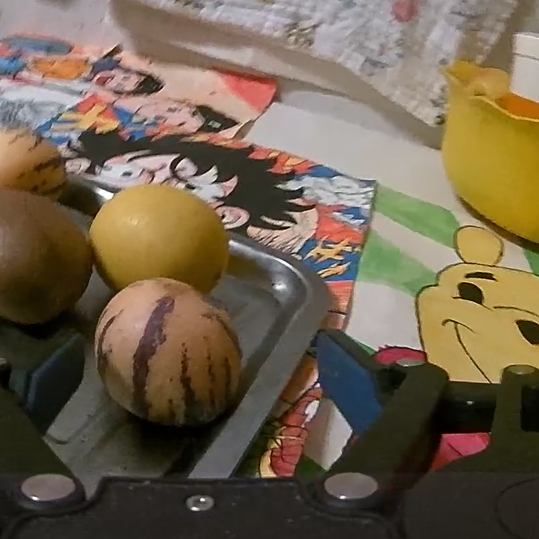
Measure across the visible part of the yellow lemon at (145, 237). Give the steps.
Actual span: about 6.0 cm
Opposite edges: (89, 235), (229, 241)
Apparent span = sqrt((229 - 89)^2 + (241 - 235)^2) = 140 px
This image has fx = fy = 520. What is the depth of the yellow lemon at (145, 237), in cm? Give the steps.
Depth = focal length * actual span / apparent span = 520 * 6.0 / 140 = 22.3 cm
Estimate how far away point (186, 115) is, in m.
0.481
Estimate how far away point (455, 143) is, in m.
0.374
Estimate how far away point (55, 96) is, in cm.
46.8
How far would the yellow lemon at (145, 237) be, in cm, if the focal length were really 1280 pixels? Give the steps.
Depth = focal length * actual span / apparent span = 1280 * 6.0 / 140 = 54.9 cm
